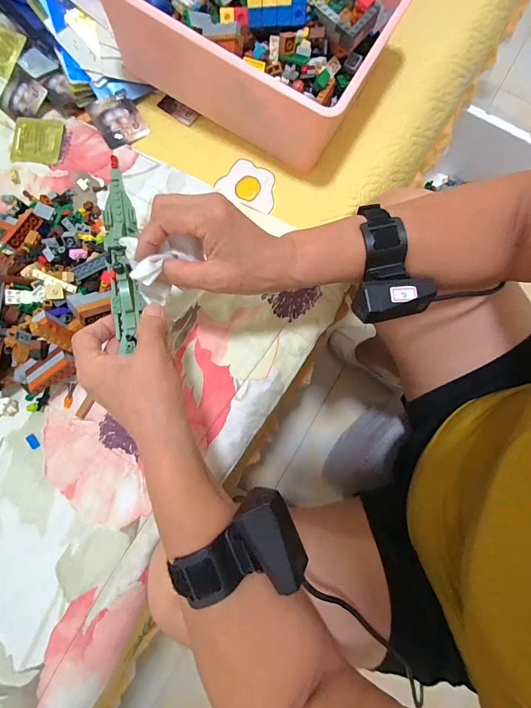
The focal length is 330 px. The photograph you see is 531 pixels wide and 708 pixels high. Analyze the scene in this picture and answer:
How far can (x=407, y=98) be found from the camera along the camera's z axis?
45.8 centimetres

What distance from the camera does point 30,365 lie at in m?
0.362

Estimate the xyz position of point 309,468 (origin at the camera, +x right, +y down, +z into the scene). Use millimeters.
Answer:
(105, 276, 804)

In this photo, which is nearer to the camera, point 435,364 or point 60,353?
point 60,353

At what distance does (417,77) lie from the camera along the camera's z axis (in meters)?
0.467

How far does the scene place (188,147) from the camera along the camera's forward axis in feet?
1.443

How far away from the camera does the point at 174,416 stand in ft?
0.798

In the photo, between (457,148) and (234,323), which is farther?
(457,148)

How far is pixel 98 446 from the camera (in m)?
0.365

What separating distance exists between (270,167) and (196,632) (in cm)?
48.8

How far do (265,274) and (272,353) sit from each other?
5.04 inches

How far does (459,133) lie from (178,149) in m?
0.733

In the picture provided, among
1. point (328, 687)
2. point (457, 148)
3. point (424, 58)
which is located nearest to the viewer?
point (328, 687)

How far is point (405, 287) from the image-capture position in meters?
0.291

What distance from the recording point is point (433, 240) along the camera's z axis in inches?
11.42

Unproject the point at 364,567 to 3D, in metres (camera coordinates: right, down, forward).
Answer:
(0.104, 0.224, 0.351)

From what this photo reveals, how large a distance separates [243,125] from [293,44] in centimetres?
9.5

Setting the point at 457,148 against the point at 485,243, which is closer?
the point at 485,243

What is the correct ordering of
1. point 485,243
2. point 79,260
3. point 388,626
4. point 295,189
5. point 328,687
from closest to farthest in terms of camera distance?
point 328,687, point 485,243, point 388,626, point 79,260, point 295,189

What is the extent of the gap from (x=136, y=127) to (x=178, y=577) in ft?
1.681

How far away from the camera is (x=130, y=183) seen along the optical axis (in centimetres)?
42.6

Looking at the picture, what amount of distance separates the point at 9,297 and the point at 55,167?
19.5 cm

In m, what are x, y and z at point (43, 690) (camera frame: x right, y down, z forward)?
(-0.213, 0.323, 0.319)
